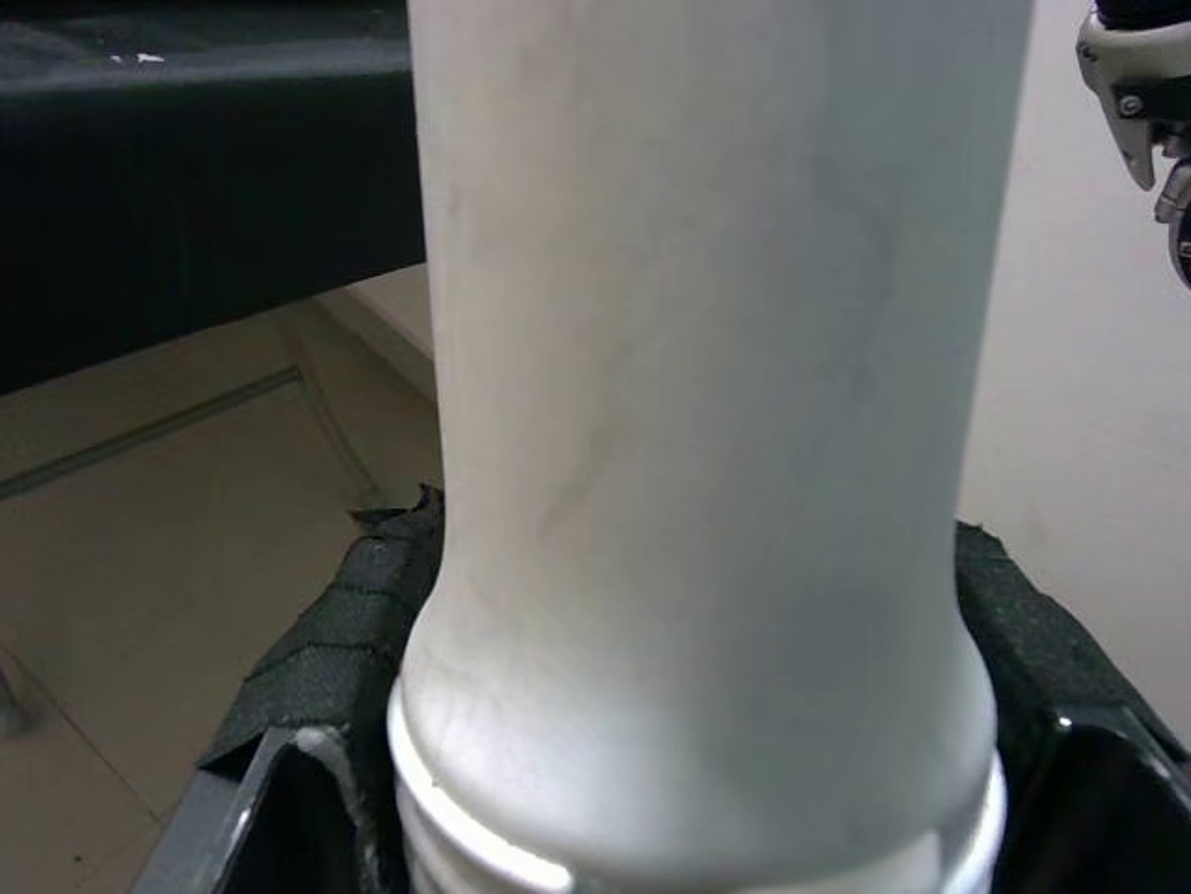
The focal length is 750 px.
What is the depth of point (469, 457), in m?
0.061
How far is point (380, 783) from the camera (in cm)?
6.3
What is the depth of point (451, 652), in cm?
6.1
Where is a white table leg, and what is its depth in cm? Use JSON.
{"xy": [708, 429], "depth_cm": 5.6}
